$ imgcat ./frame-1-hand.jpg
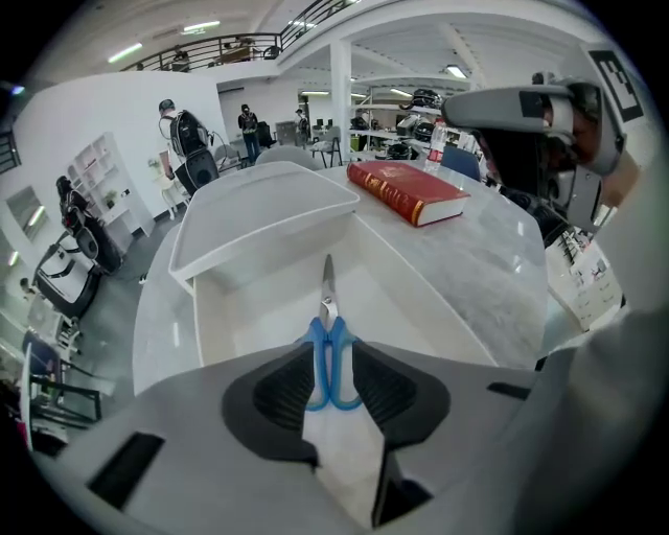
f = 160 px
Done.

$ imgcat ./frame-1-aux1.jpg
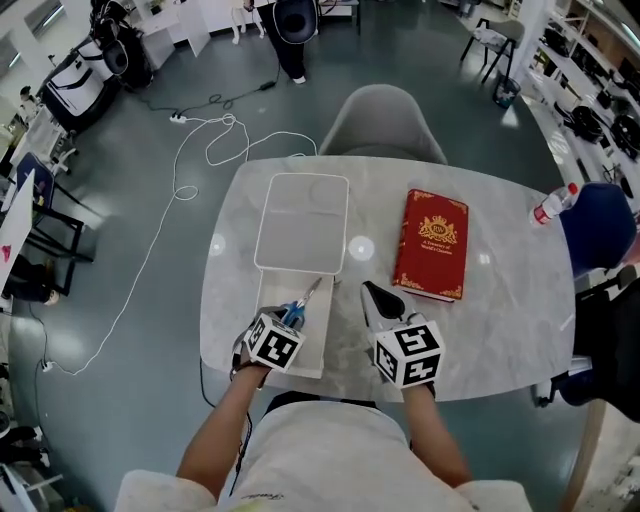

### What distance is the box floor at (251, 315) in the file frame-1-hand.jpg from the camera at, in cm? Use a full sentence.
From where the picture was taken, the box floor at (251, 315) in the file frame-1-hand.jpg is about 15 cm away.

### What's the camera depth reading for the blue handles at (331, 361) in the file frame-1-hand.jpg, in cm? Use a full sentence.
The z-distance from the camera to the blue handles at (331, 361) in the file frame-1-hand.jpg is 12 cm.

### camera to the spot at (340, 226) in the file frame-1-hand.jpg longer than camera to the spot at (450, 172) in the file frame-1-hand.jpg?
No.

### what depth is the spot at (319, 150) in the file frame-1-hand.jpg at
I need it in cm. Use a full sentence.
The spot at (319, 150) in the file frame-1-hand.jpg has a depth from the camera of 221 cm.

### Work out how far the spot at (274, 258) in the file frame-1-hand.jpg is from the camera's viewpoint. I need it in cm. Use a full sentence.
Seen from the camera, the spot at (274, 258) in the file frame-1-hand.jpg lies at a depth of 16 cm.

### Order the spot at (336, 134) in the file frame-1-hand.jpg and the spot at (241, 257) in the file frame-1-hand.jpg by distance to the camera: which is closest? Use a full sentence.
Between the spot at (336, 134) in the file frame-1-hand.jpg and the spot at (241, 257) in the file frame-1-hand.jpg, the one closer to the camera is the spot at (241, 257) in the file frame-1-hand.jpg.

